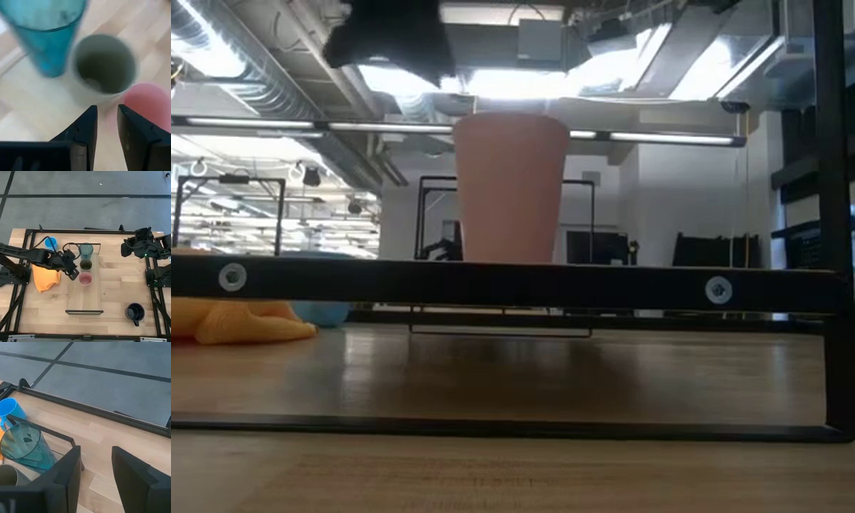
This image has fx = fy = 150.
<question>What distance along the pointing axis separates the jaws from the olive cup at column 104, row 66? Tell me briefly.</question>
<answer>About 136 millimetres along the axis.</answer>
<question>What vertical jog, in the tool frame, puts the fingertips in line with the olive cup at column 104, row 66? Tell me briefly.</question>
<answer>4 millimetres up in the wrist view.</answer>
